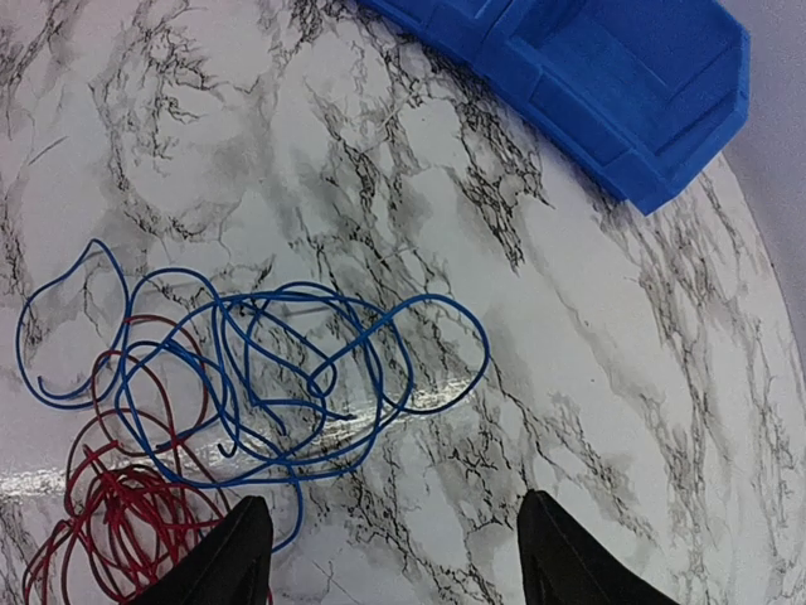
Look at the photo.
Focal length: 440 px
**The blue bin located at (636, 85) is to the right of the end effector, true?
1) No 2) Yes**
2

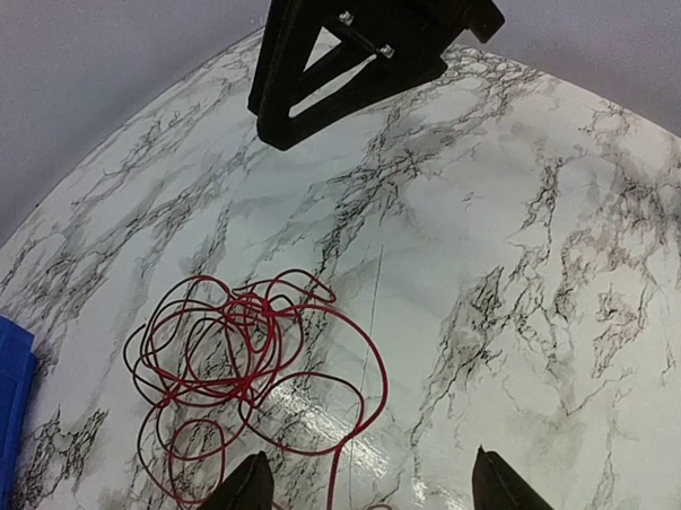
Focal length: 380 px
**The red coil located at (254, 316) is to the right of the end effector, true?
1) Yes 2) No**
2

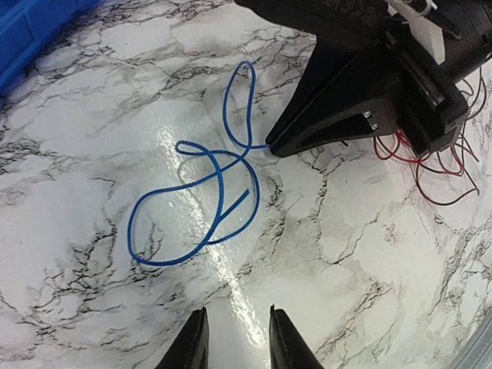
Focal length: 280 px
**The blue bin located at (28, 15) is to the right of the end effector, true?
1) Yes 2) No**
2

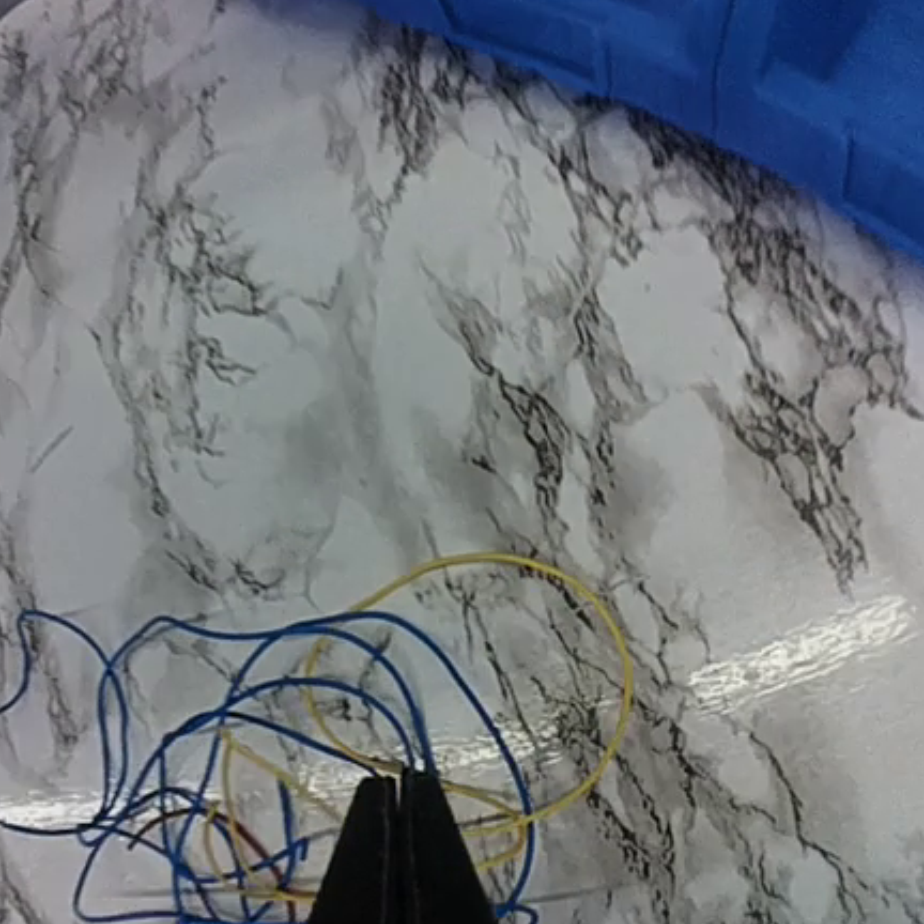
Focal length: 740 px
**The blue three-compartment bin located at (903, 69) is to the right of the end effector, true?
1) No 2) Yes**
2

